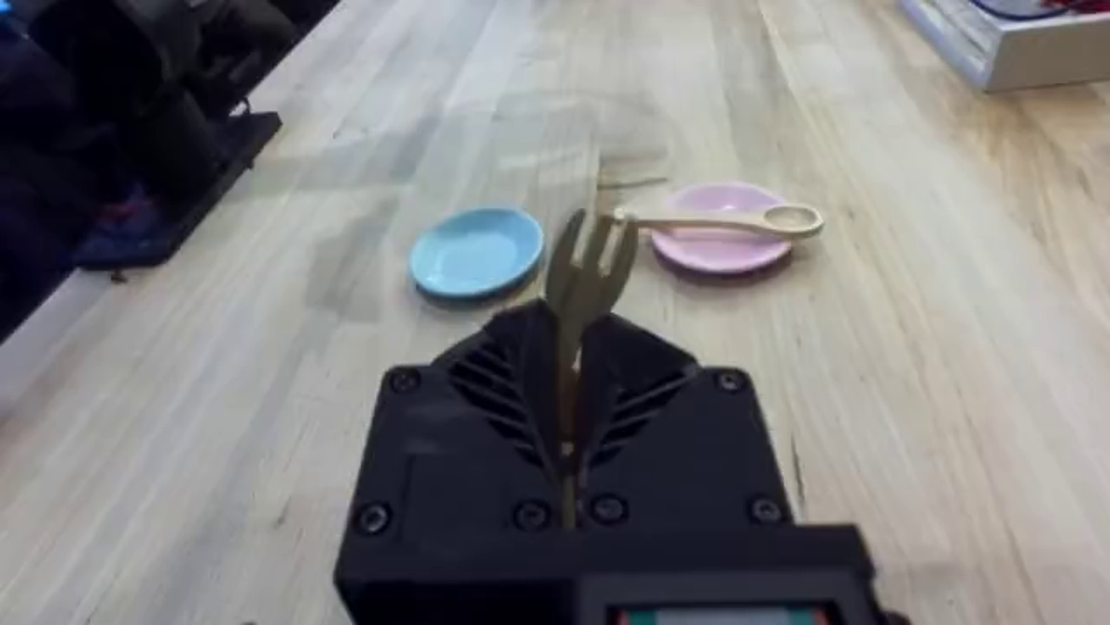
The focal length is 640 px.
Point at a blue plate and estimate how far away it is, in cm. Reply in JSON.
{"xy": [476, 252], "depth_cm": 38.2}
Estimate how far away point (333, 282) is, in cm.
38.9
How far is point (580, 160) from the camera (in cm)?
46.7
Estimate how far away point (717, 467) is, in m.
0.125
